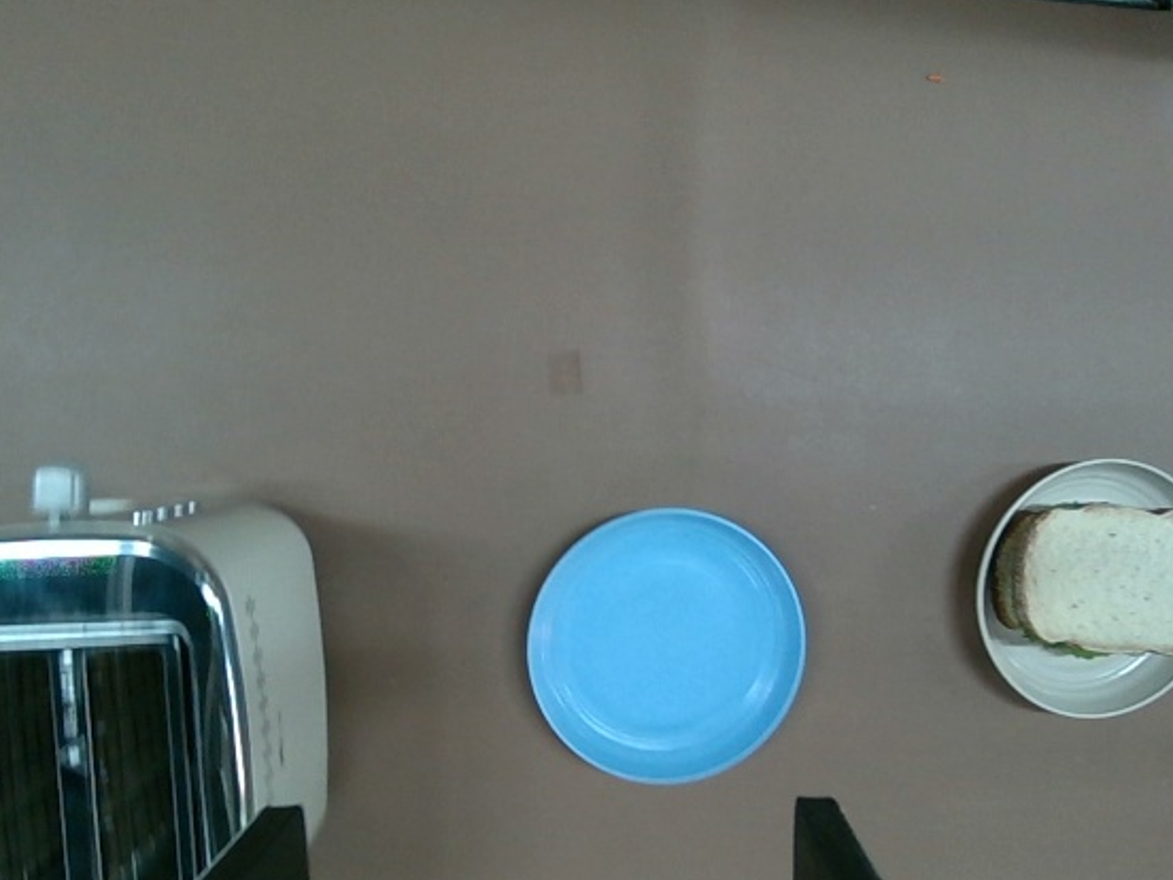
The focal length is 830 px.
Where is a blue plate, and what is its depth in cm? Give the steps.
Position in the image: (666, 642)
Edges: (528, 646), (804, 646)
Apparent span = 804 − 528 = 276 px
True span ≈ 19.9 cm
Depth = focal length × true span / apparent span = 830 × 19.9 / 276 = 59.8 cm
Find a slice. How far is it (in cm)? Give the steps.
Position in the image: (1099, 579)
Edges: (1098, 651), (1105, 505)
Apparent span = √((1105 − 1098)² + (651 − 505)²) = 146 px
True span ≈ 10.4 cm
Depth = focal length × true span / apparent span = 830 × 10.4 / 146 = 59.1 cm
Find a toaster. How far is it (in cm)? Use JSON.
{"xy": [122, 664], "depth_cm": 40.1}
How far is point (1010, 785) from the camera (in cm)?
64.7
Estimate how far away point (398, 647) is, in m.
0.586
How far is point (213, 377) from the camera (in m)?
0.556
